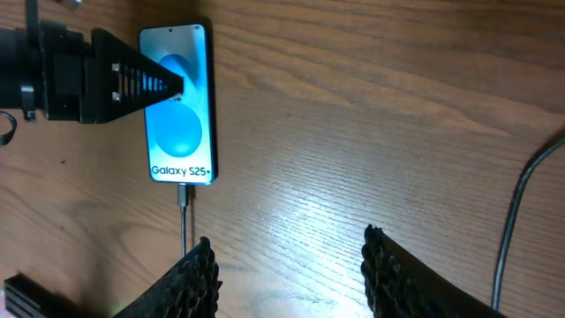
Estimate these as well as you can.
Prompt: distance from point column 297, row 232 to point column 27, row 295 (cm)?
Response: 48.5cm

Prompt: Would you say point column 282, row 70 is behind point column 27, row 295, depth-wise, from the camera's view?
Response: no

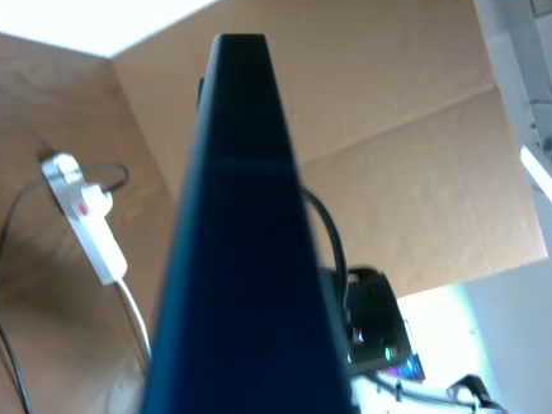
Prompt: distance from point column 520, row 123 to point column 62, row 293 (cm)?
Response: 355.2cm

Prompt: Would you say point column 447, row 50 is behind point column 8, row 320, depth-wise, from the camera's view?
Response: yes

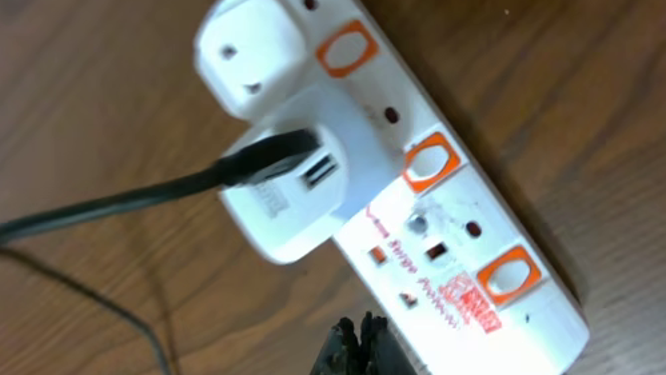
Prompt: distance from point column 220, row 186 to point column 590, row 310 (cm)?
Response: 15.9cm

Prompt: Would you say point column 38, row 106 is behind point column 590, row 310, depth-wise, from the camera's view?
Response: yes

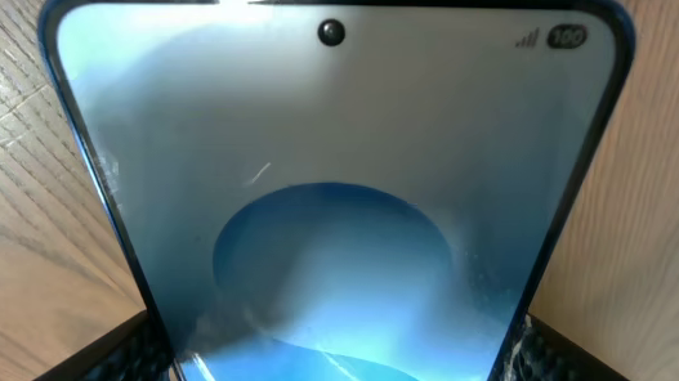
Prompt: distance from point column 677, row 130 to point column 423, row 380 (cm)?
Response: 27.3cm

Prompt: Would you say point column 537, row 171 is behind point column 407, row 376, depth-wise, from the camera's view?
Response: no

